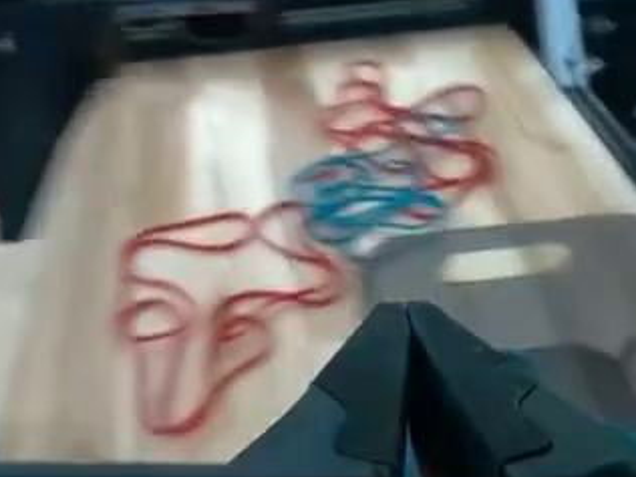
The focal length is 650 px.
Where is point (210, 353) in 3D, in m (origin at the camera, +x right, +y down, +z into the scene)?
(-0.053, 0.057, 0.331)

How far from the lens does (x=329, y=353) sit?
12.88 inches

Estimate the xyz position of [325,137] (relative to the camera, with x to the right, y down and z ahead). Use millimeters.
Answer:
(5, -70, 451)

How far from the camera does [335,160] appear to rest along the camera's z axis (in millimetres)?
433

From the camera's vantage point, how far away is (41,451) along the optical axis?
298 millimetres

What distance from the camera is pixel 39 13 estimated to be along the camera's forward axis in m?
0.207

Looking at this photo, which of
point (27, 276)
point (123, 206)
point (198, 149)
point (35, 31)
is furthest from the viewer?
point (198, 149)

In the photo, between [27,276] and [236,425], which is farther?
[27,276]

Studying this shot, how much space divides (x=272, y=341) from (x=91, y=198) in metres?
0.167

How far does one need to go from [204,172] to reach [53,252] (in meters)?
0.105

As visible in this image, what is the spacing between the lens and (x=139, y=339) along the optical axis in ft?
1.111

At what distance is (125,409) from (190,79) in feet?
0.944

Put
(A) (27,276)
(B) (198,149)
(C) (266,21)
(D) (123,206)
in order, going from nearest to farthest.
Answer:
(A) (27,276) → (D) (123,206) → (B) (198,149) → (C) (266,21)

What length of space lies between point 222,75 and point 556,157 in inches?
10.31

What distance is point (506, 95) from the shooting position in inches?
18.83

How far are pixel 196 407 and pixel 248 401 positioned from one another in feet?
0.080

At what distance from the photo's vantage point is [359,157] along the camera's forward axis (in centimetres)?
43.2

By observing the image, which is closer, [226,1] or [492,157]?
[226,1]

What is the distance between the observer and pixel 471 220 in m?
0.389

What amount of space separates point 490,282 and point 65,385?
22.3 centimetres

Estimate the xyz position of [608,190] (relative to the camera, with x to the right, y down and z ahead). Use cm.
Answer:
(18.4, -3.1, 40.1)

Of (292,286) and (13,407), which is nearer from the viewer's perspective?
(13,407)

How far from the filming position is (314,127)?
0.460 m
